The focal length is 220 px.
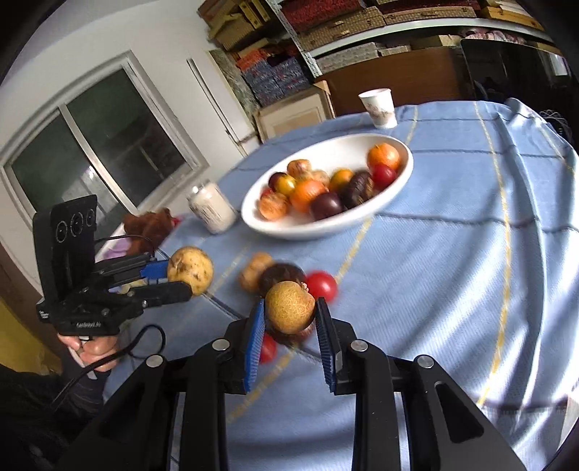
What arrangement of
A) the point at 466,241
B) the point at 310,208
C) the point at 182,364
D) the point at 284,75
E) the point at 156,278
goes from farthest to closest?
the point at 284,75
the point at 310,208
the point at 156,278
the point at 466,241
the point at 182,364

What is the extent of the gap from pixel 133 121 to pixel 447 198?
1.674 m

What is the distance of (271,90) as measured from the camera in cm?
139.9

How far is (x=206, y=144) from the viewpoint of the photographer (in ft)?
4.533

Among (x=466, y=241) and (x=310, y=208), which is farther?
(x=310, y=208)

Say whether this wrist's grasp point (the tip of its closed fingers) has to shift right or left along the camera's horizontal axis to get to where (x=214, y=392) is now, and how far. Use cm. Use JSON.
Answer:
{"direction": "left", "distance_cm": 2.5}

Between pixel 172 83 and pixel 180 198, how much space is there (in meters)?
0.852

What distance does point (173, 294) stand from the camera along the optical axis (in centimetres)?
15.2

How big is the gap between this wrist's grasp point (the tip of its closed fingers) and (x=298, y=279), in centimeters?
4.8

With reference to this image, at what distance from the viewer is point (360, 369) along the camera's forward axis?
70 mm

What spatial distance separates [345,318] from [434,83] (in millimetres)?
1264

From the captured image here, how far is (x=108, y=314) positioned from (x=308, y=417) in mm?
159

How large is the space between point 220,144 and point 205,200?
4.386 ft

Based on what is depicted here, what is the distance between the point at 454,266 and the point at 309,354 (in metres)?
0.143

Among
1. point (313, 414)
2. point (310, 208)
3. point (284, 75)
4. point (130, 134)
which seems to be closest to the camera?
point (313, 414)

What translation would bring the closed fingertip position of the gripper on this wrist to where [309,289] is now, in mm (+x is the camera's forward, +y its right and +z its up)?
(54, 14, 2)

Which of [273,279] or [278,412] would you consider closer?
[278,412]

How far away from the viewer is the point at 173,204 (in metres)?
1.295

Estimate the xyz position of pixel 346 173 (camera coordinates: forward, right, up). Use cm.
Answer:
(25.2, 6.6, 8.8)

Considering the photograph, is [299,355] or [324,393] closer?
[324,393]

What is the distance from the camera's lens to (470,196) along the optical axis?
0.187 m

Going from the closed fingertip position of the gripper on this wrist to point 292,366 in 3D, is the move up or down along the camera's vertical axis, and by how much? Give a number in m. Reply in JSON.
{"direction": "down", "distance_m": 0.061}

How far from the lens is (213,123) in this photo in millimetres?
1369

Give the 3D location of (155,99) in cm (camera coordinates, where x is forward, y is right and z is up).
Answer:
(106.5, -93.1, 101.5)

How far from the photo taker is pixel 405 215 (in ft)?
0.722

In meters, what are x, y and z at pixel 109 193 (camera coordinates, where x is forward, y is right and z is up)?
(1.021, -1.135, 0.335)

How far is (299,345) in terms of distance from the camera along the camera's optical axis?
17.7 centimetres
